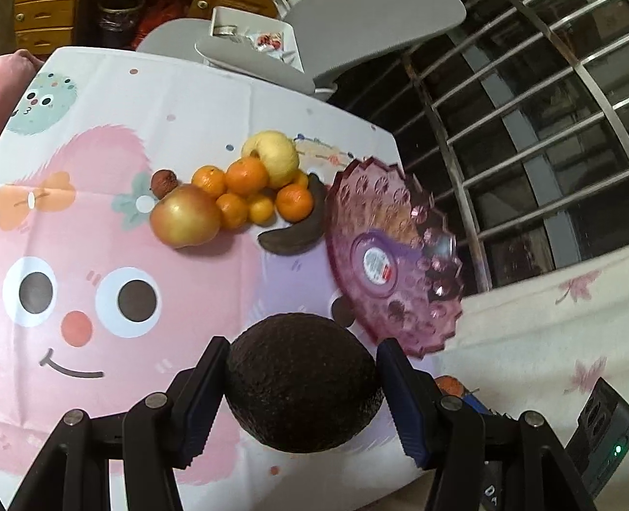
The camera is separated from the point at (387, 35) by 0.47 m.
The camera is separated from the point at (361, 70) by 0.88 m.
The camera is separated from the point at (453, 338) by 0.43 m.
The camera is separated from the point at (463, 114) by 0.58 m.
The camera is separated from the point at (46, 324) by 0.19 m.
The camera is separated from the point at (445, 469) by 0.05 m.
